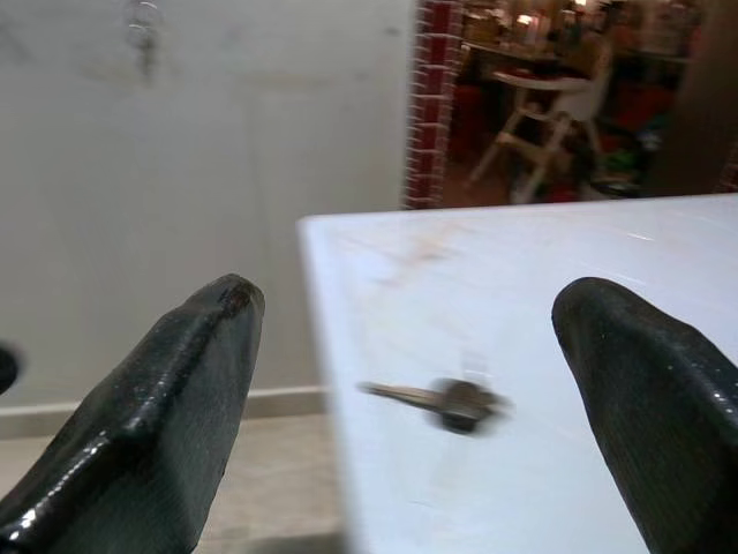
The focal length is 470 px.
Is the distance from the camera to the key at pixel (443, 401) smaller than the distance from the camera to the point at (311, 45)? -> yep
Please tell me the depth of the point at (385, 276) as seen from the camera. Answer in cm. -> 43.7 centimeters, roughly.
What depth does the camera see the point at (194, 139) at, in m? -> 0.880 meters, roughly.
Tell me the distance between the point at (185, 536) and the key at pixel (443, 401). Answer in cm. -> Roughly 24.0 centimeters in a straight line.
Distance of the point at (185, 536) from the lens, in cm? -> 6.8 centimeters, roughly.
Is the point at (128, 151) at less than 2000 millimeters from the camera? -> yep
